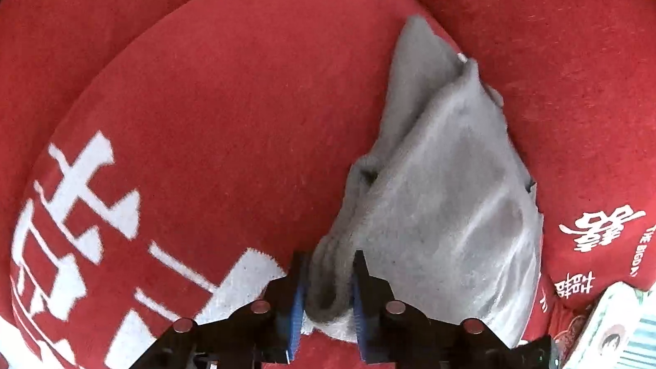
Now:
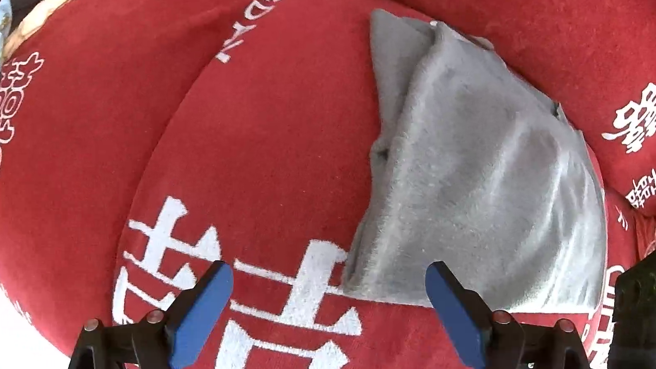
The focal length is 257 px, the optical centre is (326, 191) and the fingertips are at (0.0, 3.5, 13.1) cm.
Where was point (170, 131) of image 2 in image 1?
[131, 50]
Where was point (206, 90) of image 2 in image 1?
[194, 17]
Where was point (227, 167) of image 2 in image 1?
[181, 121]
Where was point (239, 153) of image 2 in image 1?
[201, 109]
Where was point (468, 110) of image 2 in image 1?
[466, 153]
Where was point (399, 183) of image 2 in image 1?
[385, 202]
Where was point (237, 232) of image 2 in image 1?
[164, 209]
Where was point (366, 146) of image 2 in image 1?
[349, 155]
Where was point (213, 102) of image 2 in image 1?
[194, 34]
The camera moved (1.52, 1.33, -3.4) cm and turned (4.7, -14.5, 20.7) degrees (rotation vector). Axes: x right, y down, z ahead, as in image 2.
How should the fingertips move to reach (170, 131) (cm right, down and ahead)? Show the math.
In image 1: (131, 50)
Lens distortion: too large to triangulate
Depth by eye ≈ 17.0 cm
Right of the camera ≈ -12.2 cm
Down from the camera ≈ -4.7 cm
Offset = (right, down, depth) - fingertips = (-12.2, -4.7, 17.0) - (0.0, 3.5, 13.1) = (-12.2, -8.2, 3.9) cm
Between the fingers? no
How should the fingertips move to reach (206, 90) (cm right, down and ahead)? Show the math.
In image 1: (194, 17)
Lens distortion: too large to triangulate
Depth by eye ≈ 18.4 cm
Right of the camera ≈ -9.9 cm
Down from the camera ≈ -8.3 cm
Offset = (right, down, depth) - fingertips = (-9.9, -8.3, 18.4) - (0.0, 3.5, 13.1) = (-9.9, -11.8, 5.3) cm
Between the fingers? no
